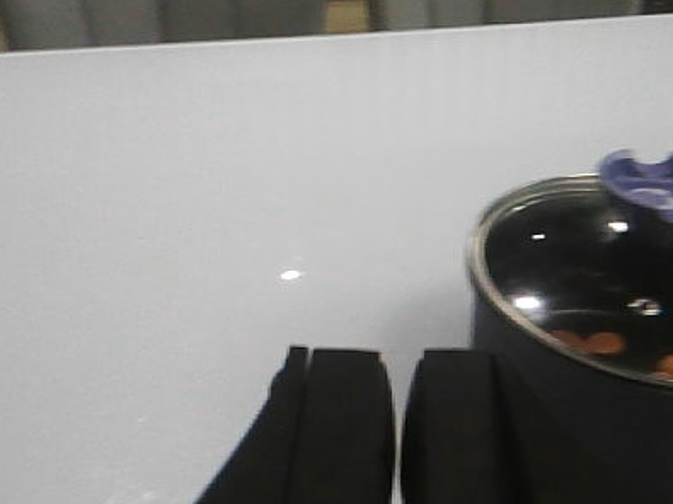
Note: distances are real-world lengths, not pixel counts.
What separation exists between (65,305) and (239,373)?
125mm

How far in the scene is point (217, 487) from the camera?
84mm

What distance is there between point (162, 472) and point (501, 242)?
0.656ft

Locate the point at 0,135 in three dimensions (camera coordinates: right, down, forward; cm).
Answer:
(-27.1, -9.5, 70.1)

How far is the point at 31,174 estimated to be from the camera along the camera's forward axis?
648 mm

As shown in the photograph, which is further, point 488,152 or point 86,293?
point 488,152

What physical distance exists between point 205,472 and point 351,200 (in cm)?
26.5

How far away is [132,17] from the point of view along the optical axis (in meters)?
1.296

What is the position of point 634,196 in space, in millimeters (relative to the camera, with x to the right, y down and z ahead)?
(128, -24, 350)

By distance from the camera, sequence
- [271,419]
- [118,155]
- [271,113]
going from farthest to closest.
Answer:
[271,113]
[118,155]
[271,419]

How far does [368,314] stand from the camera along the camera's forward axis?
1.650ft

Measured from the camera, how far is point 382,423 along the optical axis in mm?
95

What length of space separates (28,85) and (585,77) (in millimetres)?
534

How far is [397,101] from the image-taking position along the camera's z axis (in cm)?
77.0

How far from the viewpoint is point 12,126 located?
0.716 m

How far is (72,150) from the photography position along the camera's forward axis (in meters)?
0.680

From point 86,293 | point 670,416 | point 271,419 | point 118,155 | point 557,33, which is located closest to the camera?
point 271,419

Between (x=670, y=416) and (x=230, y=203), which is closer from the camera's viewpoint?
(x=670, y=416)

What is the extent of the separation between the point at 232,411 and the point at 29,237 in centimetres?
22.4

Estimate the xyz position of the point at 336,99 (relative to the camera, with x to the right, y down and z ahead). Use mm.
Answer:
(0, -142, 772)

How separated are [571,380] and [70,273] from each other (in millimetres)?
333

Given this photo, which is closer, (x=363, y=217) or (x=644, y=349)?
(x=644, y=349)

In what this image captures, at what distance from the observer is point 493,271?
1.366ft
